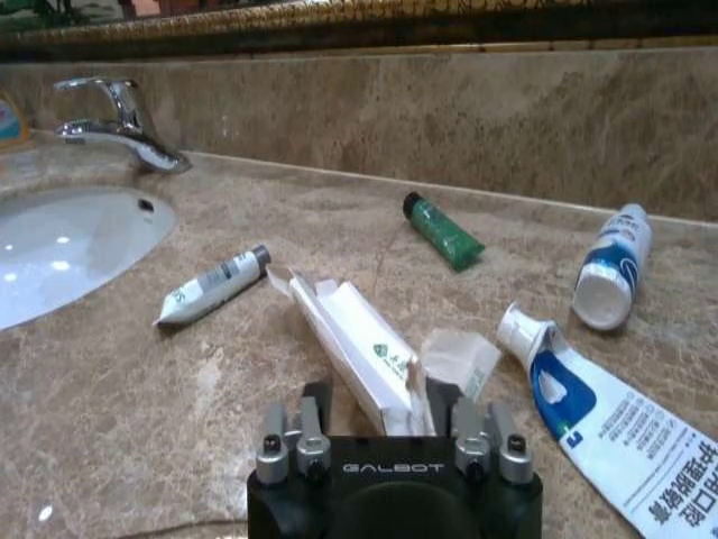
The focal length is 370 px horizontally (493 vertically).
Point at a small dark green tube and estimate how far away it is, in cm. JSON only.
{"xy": [447, 236], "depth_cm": 36.3}
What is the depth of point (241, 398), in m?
0.26
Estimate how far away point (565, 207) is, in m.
0.42
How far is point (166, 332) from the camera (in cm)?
32.1
